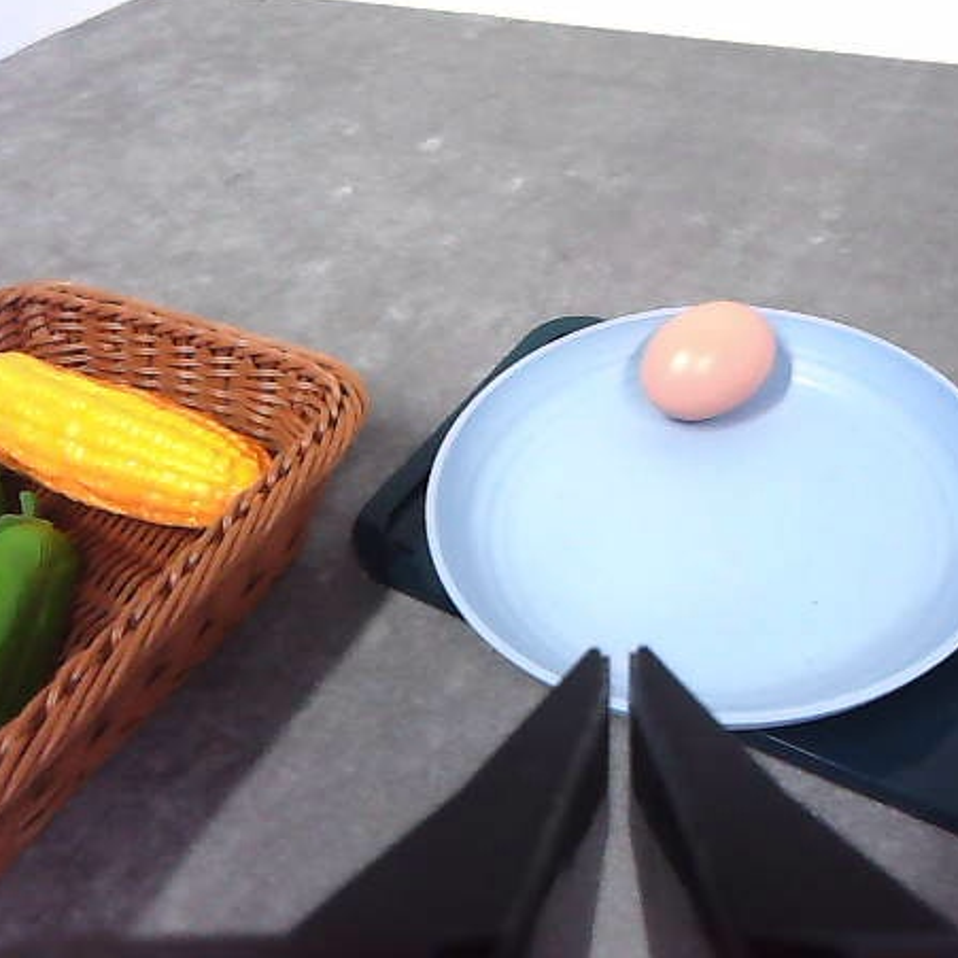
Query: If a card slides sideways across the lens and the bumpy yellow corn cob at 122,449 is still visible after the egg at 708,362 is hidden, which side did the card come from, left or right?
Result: right
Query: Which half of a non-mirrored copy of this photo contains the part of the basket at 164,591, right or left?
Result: left
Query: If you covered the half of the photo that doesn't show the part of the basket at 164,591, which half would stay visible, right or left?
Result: left
